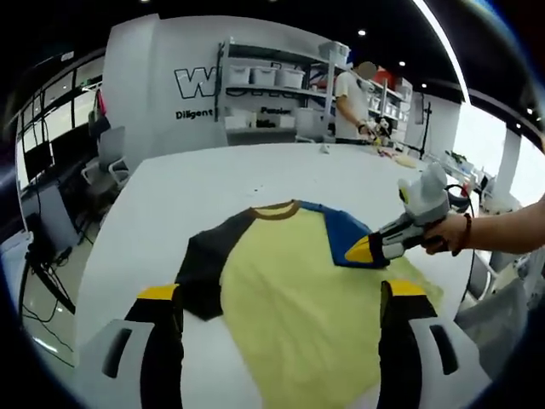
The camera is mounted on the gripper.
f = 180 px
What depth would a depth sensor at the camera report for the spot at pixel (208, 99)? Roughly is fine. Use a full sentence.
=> From the lens, the spot at pixel (208, 99) is about 7 feet away.
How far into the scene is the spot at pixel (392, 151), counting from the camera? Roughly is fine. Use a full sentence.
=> The camera's distance to the spot at pixel (392, 151) comes out to 5 feet.
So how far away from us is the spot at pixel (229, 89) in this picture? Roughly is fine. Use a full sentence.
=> The depth of the spot at pixel (229, 89) is 7 feet.
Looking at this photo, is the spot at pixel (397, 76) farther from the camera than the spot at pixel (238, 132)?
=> yes
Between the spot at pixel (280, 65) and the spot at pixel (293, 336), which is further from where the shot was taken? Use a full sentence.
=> Between the spot at pixel (293, 336) and the spot at pixel (280, 65), the object deeper in the scene is the spot at pixel (280, 65).
